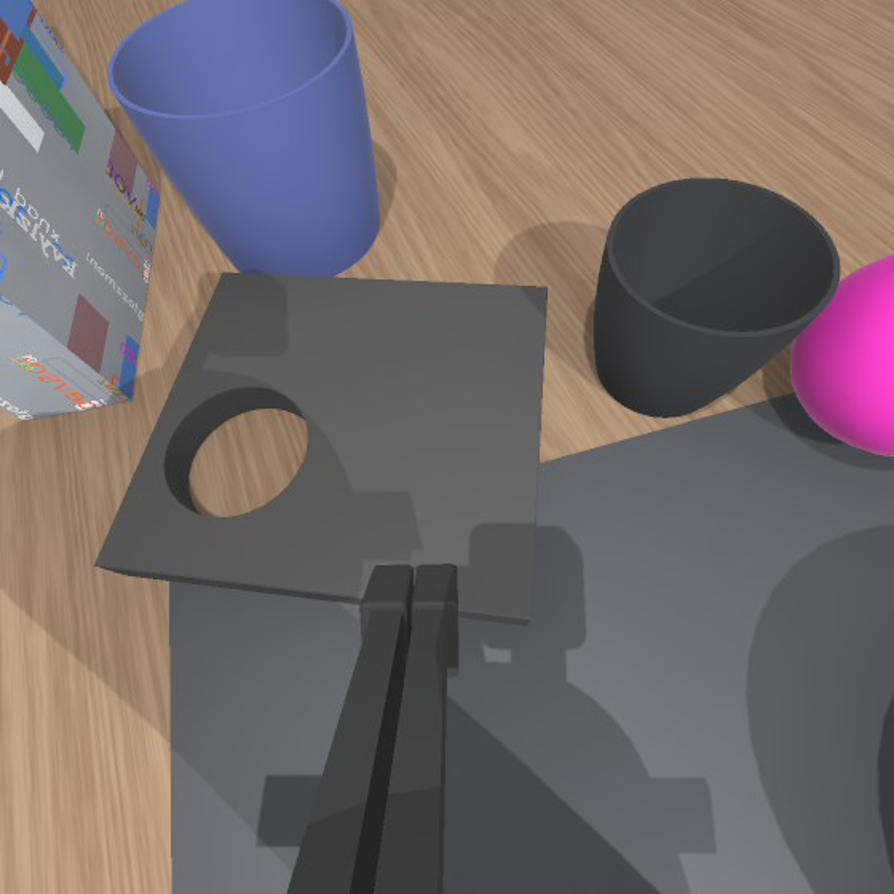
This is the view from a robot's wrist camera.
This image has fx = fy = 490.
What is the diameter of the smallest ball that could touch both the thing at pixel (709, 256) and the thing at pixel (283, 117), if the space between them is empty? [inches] About 4.3 inches.
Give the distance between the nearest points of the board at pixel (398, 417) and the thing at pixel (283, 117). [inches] About 0.3 inches.
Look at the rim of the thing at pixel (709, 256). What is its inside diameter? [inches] About 2.5 inches.
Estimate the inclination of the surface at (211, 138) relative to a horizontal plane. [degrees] About 89 degrees.
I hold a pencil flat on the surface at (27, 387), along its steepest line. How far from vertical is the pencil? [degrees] About 0 degrees.
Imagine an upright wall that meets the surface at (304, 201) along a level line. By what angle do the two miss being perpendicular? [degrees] About 86 degrees.
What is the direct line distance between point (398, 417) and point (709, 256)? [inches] About 5.2 inches.
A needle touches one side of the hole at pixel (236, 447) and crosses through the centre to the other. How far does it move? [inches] About 2.1 inches.
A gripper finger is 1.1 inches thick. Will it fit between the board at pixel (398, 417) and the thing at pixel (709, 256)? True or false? False.
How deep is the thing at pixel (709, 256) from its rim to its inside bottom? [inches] About 2.3 inches.
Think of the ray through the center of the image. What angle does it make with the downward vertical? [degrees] About 26 degrees.
